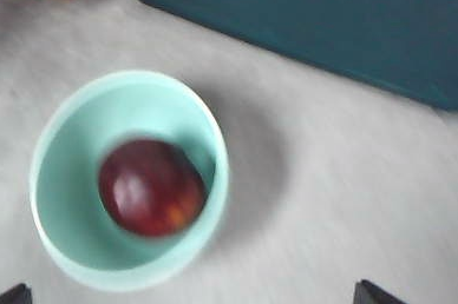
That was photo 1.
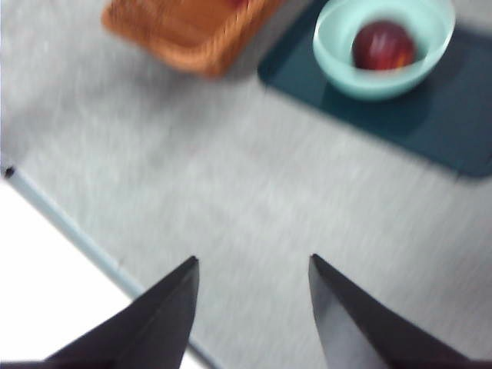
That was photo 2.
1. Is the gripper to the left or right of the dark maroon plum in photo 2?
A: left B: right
A
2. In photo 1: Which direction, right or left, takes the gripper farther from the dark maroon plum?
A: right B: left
A
